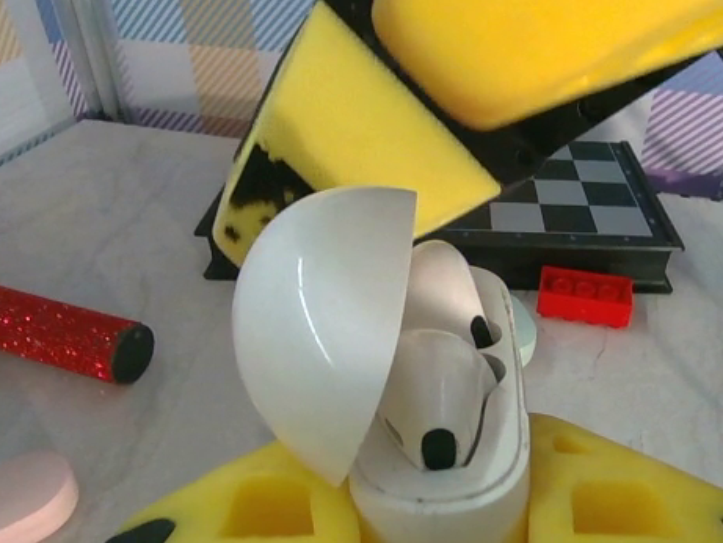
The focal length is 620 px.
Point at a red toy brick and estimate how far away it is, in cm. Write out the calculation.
Pixel: (587, 298)
Endpoints: (539, 290), (632, 304)
Size in the image = sqrt((632 - 539)^2 + (304 - 290)^2) = 94 px
Physical size: about 6.4 cm
Distance = focal length * physical size / size in the image = 620 * 6.4 / 94 = 42.2 cm
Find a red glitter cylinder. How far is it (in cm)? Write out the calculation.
Pixel: (43, 331)
Endpoints: (37, 362), (54, 300)
Size in the image = sqrt((54 - 37)^2 + (362 - 300)^2) = 64 px
Physical size: about 3.8 cm
Distance = focal length * physical size / size in the image = 620 * 3.8 / 64 = 36.8 cm
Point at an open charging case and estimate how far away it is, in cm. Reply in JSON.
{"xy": [436, 510], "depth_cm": 5.8}
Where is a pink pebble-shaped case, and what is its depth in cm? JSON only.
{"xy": [10, 504], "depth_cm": 28.4}
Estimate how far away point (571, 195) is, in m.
0.506
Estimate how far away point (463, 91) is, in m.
0.056
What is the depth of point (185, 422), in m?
0.356
